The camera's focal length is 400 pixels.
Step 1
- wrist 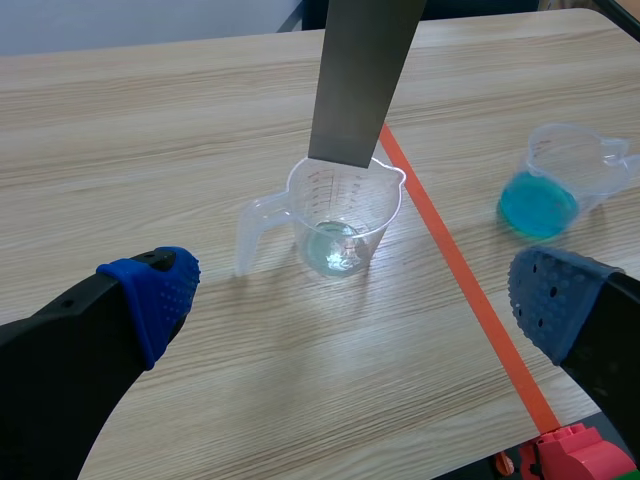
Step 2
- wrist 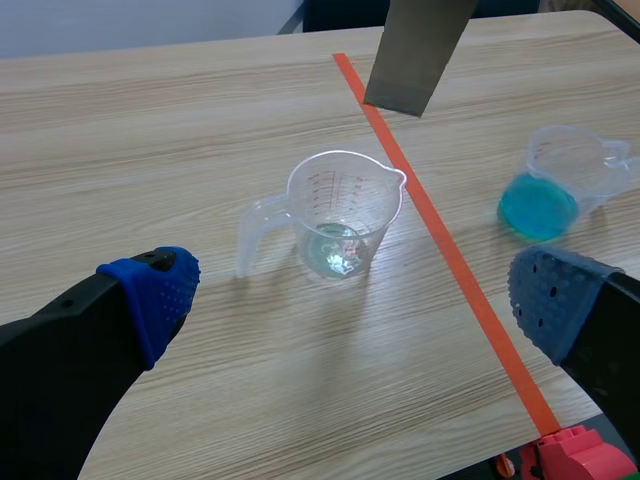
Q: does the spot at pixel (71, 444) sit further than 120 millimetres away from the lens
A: no
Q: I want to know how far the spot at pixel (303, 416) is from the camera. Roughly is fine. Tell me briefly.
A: About 309 millimetres.
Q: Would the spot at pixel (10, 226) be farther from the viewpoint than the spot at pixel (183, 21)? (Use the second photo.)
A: no
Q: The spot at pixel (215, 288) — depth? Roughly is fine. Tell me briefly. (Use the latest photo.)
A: 360 millimetres or so.
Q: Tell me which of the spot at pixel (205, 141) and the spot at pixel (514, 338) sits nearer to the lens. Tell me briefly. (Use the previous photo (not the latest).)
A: Pretty sure it's the spot at pixel (514, 338).
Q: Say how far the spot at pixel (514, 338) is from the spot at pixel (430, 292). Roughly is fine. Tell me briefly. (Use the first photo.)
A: Close to 84 millimetres.
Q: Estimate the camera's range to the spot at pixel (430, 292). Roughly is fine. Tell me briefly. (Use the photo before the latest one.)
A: About 375 millimetres from the camera.
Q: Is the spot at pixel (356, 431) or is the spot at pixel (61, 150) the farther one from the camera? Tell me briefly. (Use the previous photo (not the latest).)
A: The spot at pixel (61, 150) is deeper.
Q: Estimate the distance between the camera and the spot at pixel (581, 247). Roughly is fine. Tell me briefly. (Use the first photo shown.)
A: 418 millimetres from the camera.
